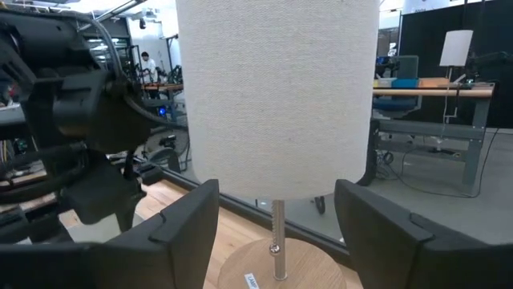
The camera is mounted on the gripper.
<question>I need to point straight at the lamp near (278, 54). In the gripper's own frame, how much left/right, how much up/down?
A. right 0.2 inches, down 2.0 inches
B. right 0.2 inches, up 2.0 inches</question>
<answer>B.</answer>
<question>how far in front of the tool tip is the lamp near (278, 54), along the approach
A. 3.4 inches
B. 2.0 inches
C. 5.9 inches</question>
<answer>A.</answer>
